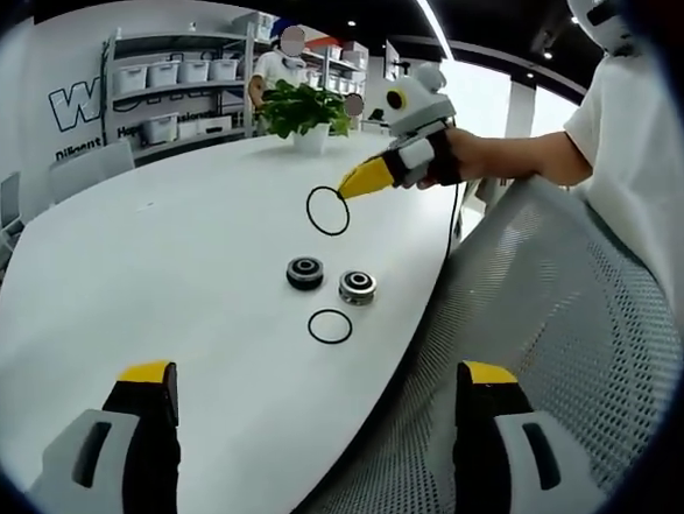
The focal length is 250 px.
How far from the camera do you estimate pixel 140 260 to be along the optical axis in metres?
0.28

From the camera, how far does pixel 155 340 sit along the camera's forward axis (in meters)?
0.18

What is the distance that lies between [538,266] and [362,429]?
0.656 feet

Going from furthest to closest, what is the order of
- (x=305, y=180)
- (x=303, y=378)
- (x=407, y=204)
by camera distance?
(x=305, y=180) > (x=407, y=204) > (x=303, y=378)

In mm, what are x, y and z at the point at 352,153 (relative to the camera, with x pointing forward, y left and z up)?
(1004, -49, 448)

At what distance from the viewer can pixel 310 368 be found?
19.7cm

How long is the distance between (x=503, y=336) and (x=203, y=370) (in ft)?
0.83

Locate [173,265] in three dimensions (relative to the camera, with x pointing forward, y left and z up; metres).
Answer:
(0.283, 0.232, -0.012)

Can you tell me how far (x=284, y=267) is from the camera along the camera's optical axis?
0.31 m

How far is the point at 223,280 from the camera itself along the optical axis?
27.5 centimetres

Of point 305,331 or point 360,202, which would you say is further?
point 360,202

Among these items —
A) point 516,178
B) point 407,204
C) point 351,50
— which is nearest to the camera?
point 516,178

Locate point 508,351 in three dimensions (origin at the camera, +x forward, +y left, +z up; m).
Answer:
(0.140, -0.122, -0.068)

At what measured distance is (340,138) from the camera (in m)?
1.42

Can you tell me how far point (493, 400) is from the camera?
0.07m

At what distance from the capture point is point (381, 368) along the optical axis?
0.20 m

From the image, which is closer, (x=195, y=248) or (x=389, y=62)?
(x=195, y=248)

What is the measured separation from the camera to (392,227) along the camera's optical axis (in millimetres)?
432

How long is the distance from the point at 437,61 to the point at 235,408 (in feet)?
20.77

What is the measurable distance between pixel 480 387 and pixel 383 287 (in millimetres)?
222

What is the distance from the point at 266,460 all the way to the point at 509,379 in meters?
0.16

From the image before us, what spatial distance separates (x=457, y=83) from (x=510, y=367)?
6.04 meters
